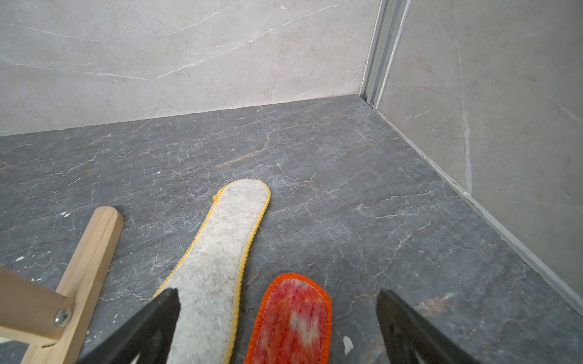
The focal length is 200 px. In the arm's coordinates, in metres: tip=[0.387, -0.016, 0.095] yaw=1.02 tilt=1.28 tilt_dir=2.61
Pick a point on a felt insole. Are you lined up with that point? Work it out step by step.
Felt insole: at (218, 252)
Spot straight below the gripper: (284, 340)
Error right in the image ≈ -0.062 m
Error up in the image ≈ 0.061 m
Image right, in the arm's axes = (cos(yaw), sin(yaw)) = (cos(1.02), sin(1.02)) = (0.523, 0.852)
Image up, in the arm's axes = (-sin(yaw), cos(yaw)) = (-0.852, 0.523)
Move = error right * image right + error up * image up = -0.062 * (0.523, 0.852) + 0.061 * (-0.852, 0.523) = (-0.084, -0.021) m
Goal = tip + move = (0.387, -0.016) + (-0.084, -0.021) = (0.303, -0.037) m
Distance to move = sqrt((-0.084)^2 + (-0.021)^2) = 0.087 m
Lined up (within 0.02 m)? 0.087 >= 0.02, so no
